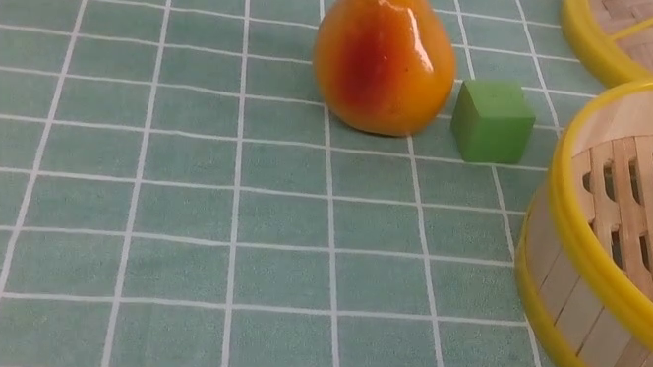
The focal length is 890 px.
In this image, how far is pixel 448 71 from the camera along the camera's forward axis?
0.49 metres

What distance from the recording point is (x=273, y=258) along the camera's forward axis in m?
0.43

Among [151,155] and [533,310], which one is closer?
[533,310]

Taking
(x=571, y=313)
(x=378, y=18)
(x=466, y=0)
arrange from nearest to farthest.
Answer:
1. (x=571, y=313)
2. (x=378, y=18)
3. (x=466, y=0)

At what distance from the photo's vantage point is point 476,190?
490 millimetres

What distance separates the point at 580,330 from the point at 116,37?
325 mm

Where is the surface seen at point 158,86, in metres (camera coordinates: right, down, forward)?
(-0.094, -0.054, 0.519)

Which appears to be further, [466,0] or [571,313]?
[466,0]

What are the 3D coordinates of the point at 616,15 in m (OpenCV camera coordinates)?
(0.201, -0.117, 0.614)

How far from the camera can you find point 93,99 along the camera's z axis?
19.78 inches

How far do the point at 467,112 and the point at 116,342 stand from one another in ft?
0.76

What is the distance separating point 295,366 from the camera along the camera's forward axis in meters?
0.39

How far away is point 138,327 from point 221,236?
0.220 ft

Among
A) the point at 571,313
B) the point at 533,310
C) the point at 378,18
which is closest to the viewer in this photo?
the point at 571,313

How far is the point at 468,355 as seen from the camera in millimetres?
403

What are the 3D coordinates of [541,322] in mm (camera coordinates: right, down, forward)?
(102, 66, 411)

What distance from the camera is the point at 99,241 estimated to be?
426mm

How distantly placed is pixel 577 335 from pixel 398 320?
0.08m

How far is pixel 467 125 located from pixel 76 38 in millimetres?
233

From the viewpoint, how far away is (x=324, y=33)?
0.49 m

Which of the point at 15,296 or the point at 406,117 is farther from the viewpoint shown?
the point at 406,117

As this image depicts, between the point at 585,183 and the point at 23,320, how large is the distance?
28.6 cm

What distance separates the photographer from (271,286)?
0.42m
